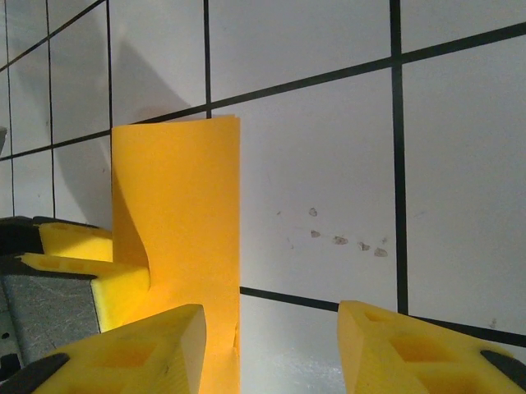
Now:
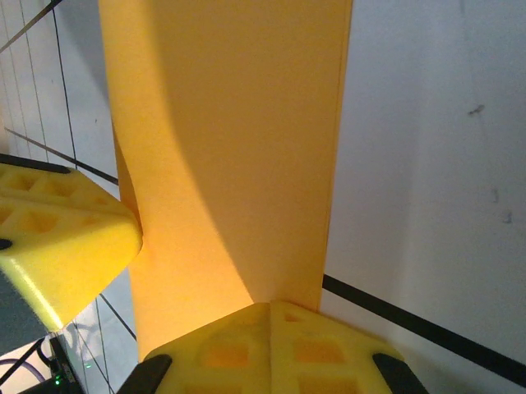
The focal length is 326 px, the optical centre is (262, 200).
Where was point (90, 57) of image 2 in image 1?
[87, 182]
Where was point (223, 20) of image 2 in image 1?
[185, 174]
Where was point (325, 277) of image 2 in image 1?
[240, 287]
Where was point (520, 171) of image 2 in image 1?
[292, 230]
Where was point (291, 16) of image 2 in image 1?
[216, 177]
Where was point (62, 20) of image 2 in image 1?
[61, 157]
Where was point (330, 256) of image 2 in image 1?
[241, 276]
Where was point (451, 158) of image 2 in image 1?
[275, 228]
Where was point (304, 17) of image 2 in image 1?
[222, 178]
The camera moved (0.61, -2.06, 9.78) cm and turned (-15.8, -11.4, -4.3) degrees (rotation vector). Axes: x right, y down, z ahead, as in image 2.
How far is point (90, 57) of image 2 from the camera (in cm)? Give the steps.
Same point in image 1: (87, 182)
Lens distortion: small
With the camera's turn undone = (87, 182) rotated by (15.8, 11.4, 4.3) degrees = (161, 83)
Disparity in x = 161 - 90 = 71 px
Pixels from centre = 161 - 262 = -101 px
Depth = (focal length · move right - pixels from centre · move ahead) / disparity = (326 · 0.61 - (-101) · 9.78) / 71 = (198.86 - (-987.78)) / 71 = 1186.64 / 71 = 16.7 cm
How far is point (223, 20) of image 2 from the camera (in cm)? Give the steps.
Same point in image 1: (185, 174)
Lens distortion: small
With the camera's turn undone = (185, 174) rotated by (15.8, 11.4, 4.3) degrees = (255, 77)
Disparity in y = 77 - 20 = 57 px
Pixels from centre = 77 - 200 = -123 px
Depth = (focal length · move down - pixels from centre · move ahead) / disparity = (326 · (-2.06) - (-123) · 9.78) / 57 = (-671.56 - (-1202.94)) / 57 = 531.38 / 57 = 9.3 cm
